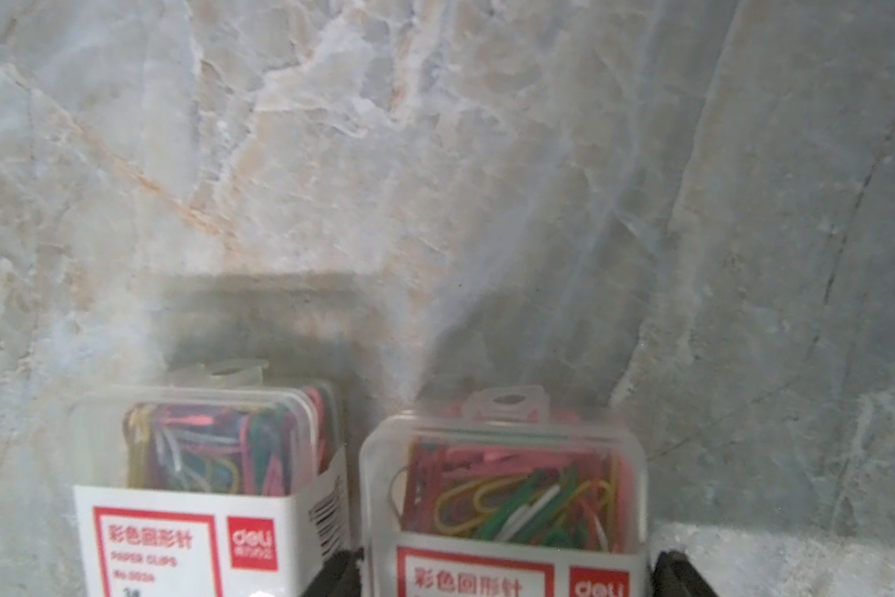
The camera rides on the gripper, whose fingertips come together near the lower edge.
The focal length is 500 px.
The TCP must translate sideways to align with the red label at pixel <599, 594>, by 1.7 centimetres right.
